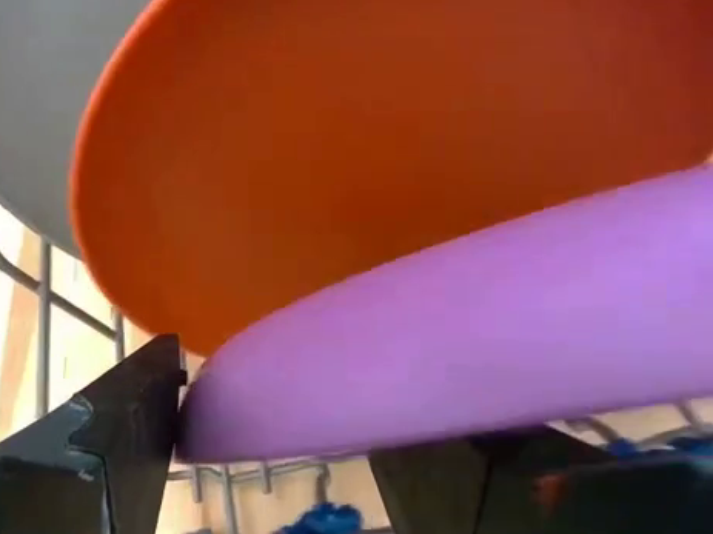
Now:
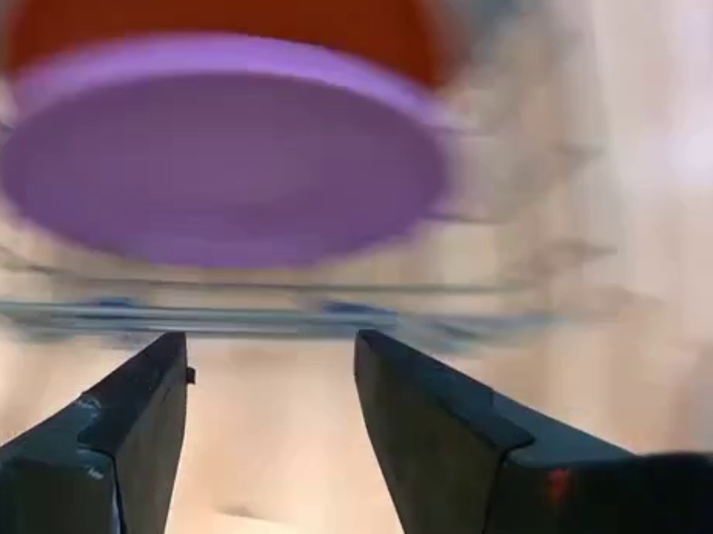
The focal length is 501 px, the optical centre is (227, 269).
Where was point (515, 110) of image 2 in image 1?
hidden
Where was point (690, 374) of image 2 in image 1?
out of view
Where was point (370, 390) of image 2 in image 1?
on the gripper
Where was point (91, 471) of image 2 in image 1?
on the gripper
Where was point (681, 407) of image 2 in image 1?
out of view
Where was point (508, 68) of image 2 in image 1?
hidden
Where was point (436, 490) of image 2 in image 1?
on the gripper
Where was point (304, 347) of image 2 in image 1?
hidden
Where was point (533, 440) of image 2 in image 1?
on the gripper
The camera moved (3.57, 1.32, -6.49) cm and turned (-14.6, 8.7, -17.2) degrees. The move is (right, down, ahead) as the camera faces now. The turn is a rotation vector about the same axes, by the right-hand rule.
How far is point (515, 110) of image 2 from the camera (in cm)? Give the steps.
Same point in image 1: hidden, so can't triangulate
Depth ≈ 37.2 cm
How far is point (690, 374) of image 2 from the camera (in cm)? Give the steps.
Same point in image 1: out of view, so can't triangulate
Depth ≈ 32.0 cm
